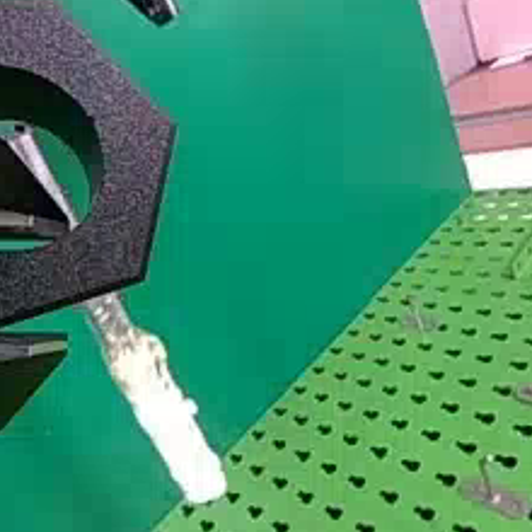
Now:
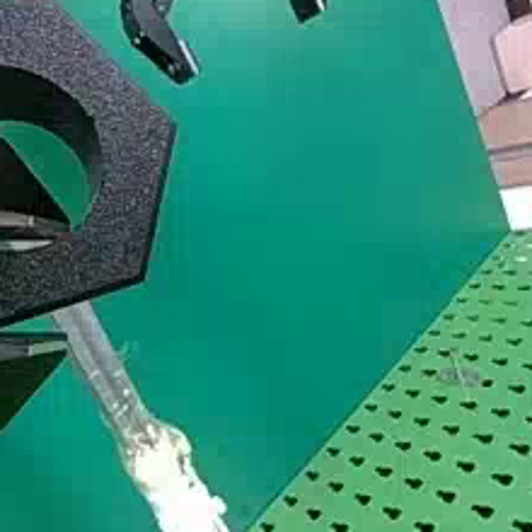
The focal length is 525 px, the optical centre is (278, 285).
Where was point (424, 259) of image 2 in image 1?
[388, 215]
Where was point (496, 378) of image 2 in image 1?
[451, 323]
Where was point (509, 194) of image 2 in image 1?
[472, 159]
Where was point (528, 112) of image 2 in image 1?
[494, 80]
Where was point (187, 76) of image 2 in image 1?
[166, 18]
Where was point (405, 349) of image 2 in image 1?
[368, 299]
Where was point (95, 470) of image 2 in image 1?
[75, 399]
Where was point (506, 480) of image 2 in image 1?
[453, 408]
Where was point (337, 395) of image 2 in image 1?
[303, 339]
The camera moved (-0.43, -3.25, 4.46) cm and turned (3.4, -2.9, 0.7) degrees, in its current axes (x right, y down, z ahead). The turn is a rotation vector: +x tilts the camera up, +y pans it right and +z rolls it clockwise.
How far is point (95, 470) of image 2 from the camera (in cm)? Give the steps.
In image 1: (75, 399)
Lens distortion: small
Without the rotation = (75, 399) rotated by (-3.4, 2.9, -0.7) degrees = (104, 432)
Parallax in y = 432 - 470 = -38 px
Pixels from centre = 432 - 285 = 147 px
Depth = (focal length * move down - pixels from centre * move ahead) / parallax = (525 * (-3.25) - 147 * 4.46) / (-38) = (-1706.25 - 655.62) / (-38) = -2361.87 / (-38) = 62.2 cm
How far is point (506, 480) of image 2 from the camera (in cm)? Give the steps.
In image 1: (453, 408)
Lens distortion: small
Without the rotation = (453, 408) rotated by (-3.4, 2.9, -0.7) degrees = (488, 442)
Parallax in y = 442 - 480 = -38 px
Pixels from centre = 442 - 285 = 157 px
Depth = (focal length * move down - pixels from centre * move ahead) / parallax = (525 * (-3.25) - 157 * 4.46) / (-38) = (-1706.25 - 700.22) / (-38) = -2406.47 / (-38) = 63.3 cm
